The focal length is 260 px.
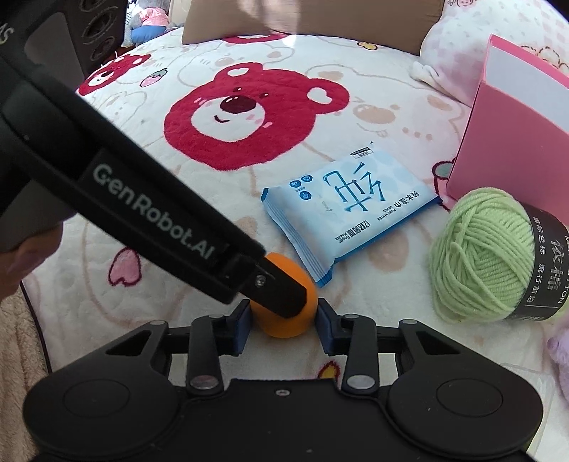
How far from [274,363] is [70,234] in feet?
0.783

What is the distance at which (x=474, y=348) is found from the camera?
0.124 meters

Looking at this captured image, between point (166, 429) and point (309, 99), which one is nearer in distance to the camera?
point (166, 429)

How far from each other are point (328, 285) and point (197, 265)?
0.116 m

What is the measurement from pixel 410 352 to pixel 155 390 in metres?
0.070

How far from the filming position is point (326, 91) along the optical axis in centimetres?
29.1

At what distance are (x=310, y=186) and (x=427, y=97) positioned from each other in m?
0.241

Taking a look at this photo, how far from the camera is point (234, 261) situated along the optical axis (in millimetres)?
66

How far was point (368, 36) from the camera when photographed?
35.1 centimetres

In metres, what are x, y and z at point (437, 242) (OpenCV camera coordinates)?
(0.098, -0.001, 0.145)

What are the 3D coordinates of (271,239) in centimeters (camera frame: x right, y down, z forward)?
(-0.8, -0.3, 18.8)

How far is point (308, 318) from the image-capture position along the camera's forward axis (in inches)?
5.40

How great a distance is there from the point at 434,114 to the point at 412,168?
0.111 metres

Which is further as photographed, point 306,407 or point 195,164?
point 195,164

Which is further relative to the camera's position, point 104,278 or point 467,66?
point 467,66

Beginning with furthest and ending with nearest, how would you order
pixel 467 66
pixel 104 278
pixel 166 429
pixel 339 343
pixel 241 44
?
pixel 241 44 > pixel 467 66 > pixel 104 278 > pixel 339 343 > pixel 166 429

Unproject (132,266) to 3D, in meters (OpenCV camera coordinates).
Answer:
(-0.118, 0.018, 0.183)

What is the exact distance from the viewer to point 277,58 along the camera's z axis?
365 mm

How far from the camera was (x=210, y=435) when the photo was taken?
4.1 centimetres

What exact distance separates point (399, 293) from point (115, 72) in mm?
811

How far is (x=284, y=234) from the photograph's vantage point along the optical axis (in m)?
0.189

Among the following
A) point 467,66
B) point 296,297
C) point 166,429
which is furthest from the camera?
point 467,66

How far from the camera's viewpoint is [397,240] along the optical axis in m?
0.175
